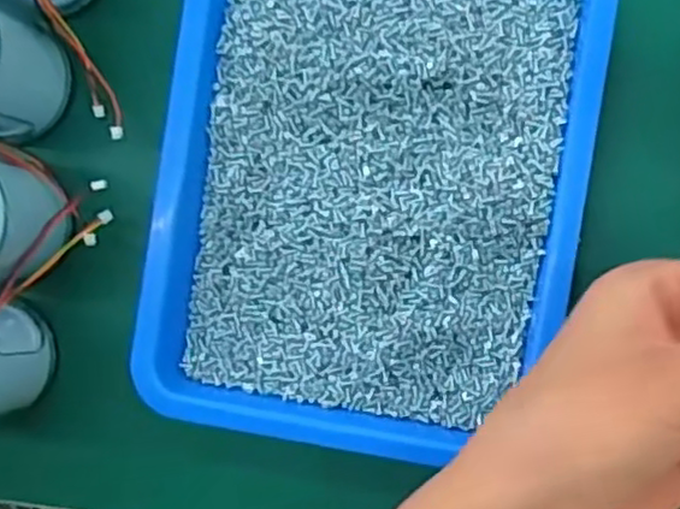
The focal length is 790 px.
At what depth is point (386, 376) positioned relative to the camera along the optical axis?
33.0 cm

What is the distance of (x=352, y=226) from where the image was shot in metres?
0.333

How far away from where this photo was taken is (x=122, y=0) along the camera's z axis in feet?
1.274

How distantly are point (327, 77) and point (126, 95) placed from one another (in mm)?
108

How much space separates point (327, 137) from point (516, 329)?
0.375ft

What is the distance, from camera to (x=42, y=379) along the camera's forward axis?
1.218 ft

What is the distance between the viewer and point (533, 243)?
31.4cm

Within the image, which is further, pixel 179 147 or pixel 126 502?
pixel 126 502

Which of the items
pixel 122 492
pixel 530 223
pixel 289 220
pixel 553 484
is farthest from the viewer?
pixel 122 492

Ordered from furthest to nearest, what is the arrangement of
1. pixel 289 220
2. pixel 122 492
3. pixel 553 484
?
pixel 122 492 → pixel 289 220 → pixel 553 484

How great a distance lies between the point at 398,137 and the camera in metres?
0.337

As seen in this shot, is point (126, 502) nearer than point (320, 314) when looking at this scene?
No

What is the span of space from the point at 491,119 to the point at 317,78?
75 mm

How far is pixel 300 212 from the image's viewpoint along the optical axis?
1.130 feet

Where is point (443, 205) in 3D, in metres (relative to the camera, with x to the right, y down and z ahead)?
(0.044, -0.020, 0.324)

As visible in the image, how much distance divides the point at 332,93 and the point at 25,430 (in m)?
0.206

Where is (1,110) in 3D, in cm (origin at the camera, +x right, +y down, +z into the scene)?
(-13.9, -6.0, 36.2)

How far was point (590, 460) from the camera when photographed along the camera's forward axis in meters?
0.217

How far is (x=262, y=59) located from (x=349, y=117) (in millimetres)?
43

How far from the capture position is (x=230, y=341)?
1.154ft

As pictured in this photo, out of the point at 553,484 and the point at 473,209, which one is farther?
the point at 473,209

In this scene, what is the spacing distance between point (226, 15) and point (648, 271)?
8.14 inches

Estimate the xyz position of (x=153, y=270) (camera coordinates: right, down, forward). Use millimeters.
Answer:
(-76, 7, 346)
